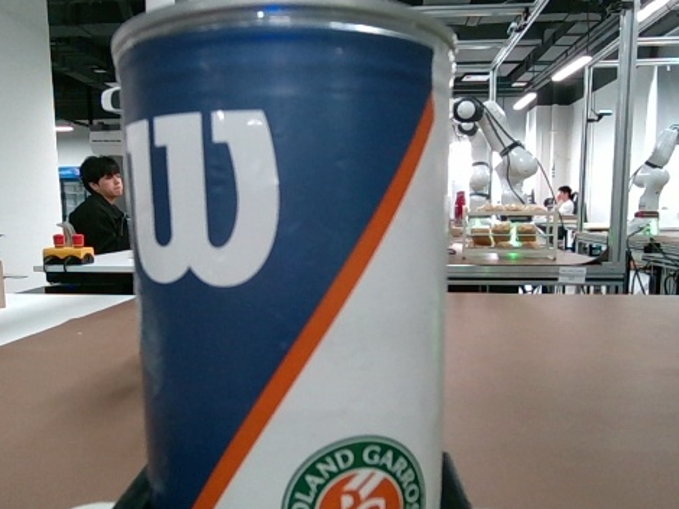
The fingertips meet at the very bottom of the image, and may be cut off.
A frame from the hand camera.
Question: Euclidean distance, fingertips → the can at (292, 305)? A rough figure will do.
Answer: 9 centimetres

